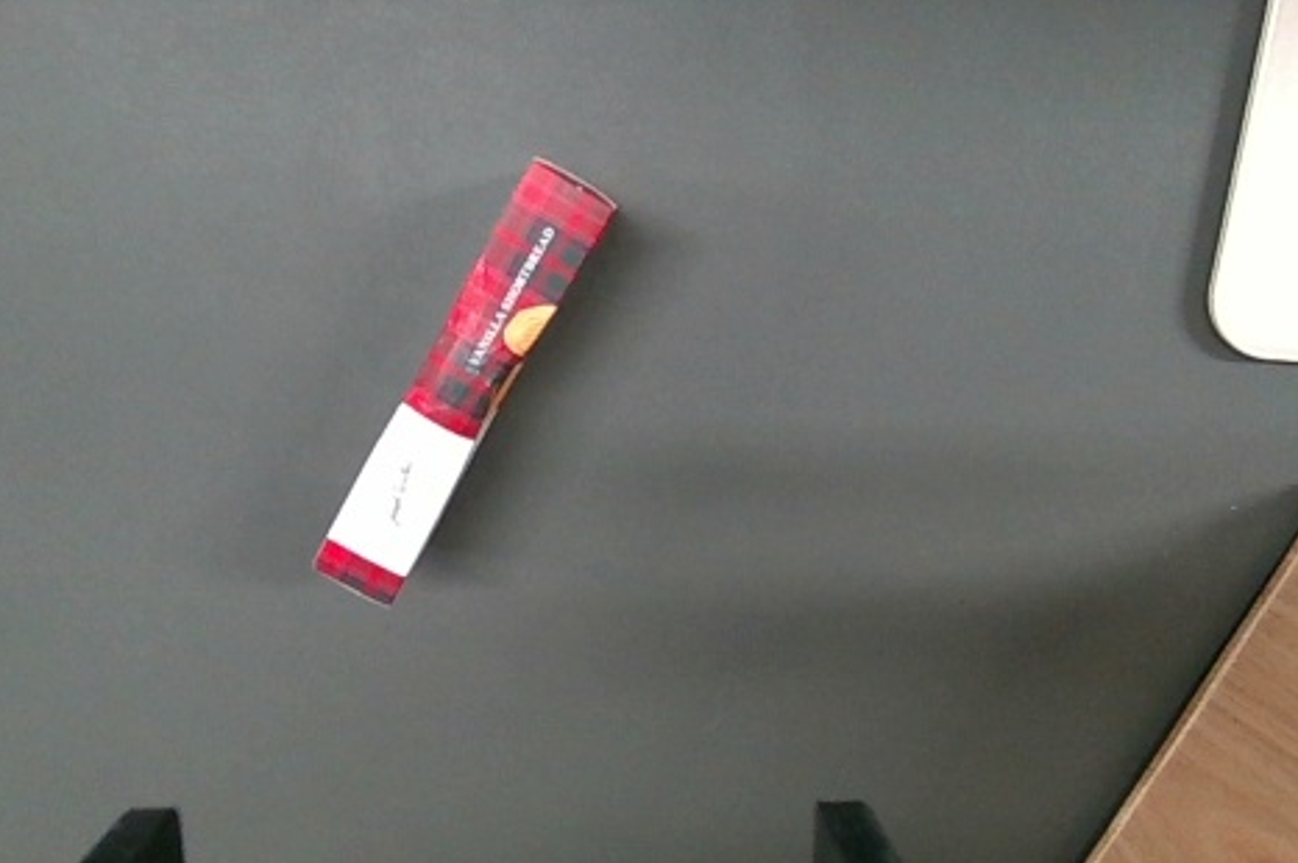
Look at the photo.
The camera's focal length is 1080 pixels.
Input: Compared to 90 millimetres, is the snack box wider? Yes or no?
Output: No
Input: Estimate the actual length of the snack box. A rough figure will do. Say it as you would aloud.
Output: Two hundred fifteen millimetres
